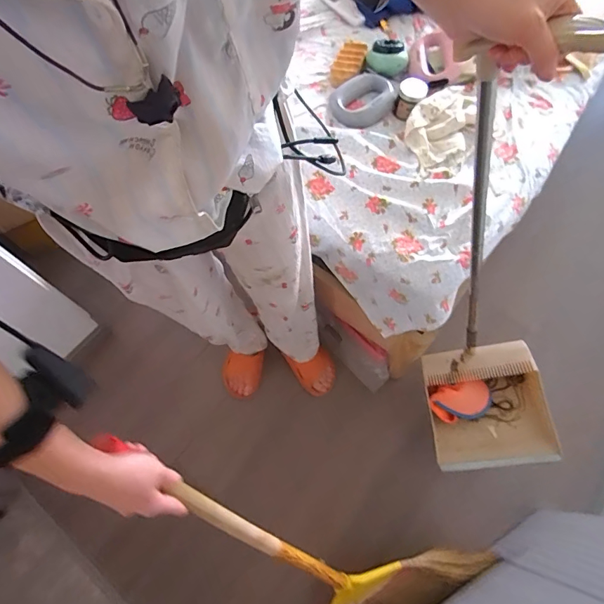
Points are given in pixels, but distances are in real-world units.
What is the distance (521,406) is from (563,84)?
28.91 inches

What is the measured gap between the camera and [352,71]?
0.97m

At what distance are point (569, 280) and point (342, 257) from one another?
127.6 centimetres

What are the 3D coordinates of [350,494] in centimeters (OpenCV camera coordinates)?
(13.4, 53.1, 117.4)

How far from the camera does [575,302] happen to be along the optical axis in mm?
1647

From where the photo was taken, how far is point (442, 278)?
0.80 meters

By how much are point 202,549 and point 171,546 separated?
7.6 centimetres

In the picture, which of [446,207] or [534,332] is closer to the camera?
[446,207]

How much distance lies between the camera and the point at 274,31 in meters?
0.31

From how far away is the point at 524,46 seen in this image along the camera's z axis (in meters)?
0.35

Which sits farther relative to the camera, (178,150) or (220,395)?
(220,395)

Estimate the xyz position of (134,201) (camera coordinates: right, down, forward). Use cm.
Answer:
(-13.3, -7.9, 33.1)

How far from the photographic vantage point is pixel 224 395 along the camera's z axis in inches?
47.92

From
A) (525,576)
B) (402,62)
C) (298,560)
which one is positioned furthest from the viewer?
(402,62)

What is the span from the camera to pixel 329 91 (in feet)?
3.16

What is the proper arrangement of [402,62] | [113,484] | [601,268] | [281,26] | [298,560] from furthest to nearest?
[601,268] → [402,62] → [298,560] → [113,484] → [281,26]

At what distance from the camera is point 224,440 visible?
3.773 ft

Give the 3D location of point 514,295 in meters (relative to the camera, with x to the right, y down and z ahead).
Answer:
(0.886, -0.028, 1.778)

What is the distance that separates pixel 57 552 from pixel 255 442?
535mm

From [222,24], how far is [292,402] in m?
1.12

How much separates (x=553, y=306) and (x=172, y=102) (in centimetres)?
179.4

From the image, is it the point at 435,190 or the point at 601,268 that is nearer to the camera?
the point at 435,190

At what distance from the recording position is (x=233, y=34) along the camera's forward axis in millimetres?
277
